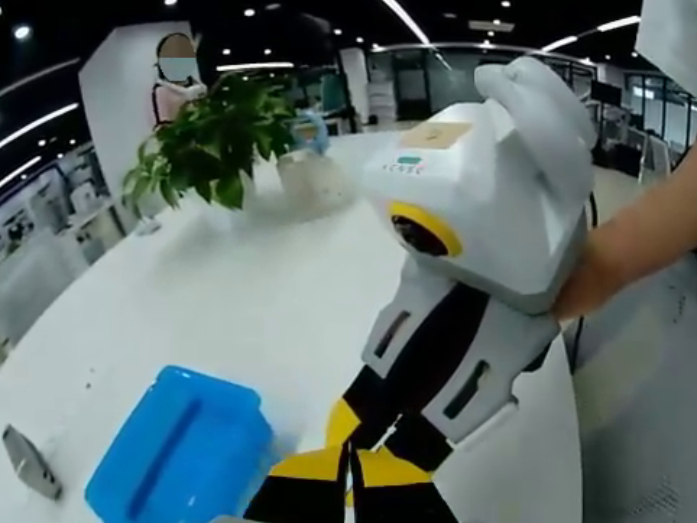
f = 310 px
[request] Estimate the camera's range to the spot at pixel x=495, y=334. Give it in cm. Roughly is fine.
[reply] 11 centimeters
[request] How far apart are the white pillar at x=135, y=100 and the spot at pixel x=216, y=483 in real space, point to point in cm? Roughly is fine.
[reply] 331 centimeters
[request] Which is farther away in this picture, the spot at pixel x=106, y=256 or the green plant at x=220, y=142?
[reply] the spot at pixel x=106, y=256
